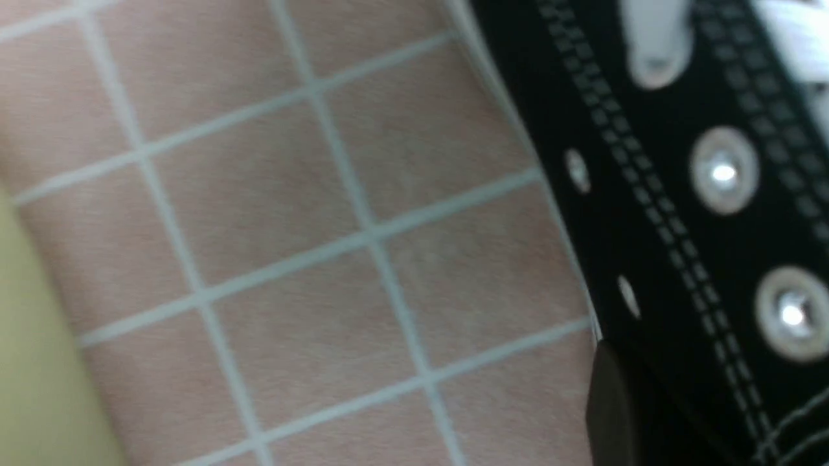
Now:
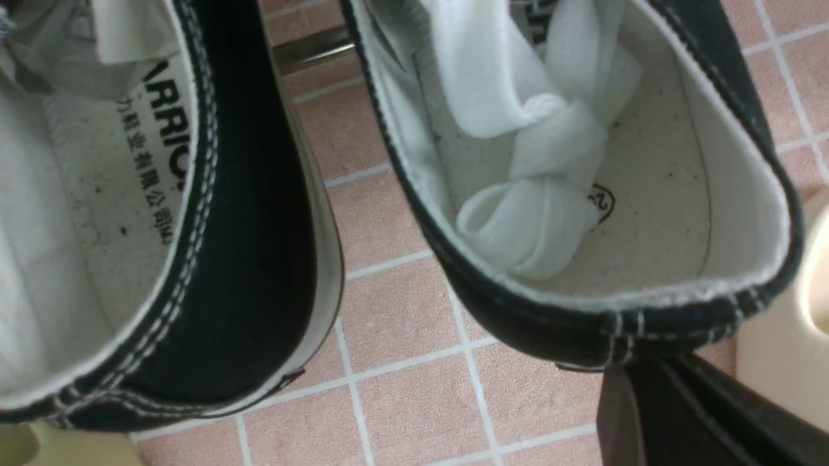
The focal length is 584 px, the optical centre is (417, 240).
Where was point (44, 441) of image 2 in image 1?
out of view
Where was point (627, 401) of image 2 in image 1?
on the gripper
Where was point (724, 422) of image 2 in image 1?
on the gripper
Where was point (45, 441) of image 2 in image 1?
out of view
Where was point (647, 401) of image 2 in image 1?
on the gripper
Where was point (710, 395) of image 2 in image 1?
on the gripper
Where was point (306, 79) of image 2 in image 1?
out of view
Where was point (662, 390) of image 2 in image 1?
on the gripper
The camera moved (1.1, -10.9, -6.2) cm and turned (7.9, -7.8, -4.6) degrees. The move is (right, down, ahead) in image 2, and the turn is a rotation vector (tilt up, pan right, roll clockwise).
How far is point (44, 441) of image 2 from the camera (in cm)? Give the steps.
In image 1: out of view, so can't triangulate
Estimated depth ~ 22.0 cm
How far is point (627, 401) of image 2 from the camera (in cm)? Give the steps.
In image 1: it moves with the camera, so can't triangulate
Estimated depth ~ 9.9 cm
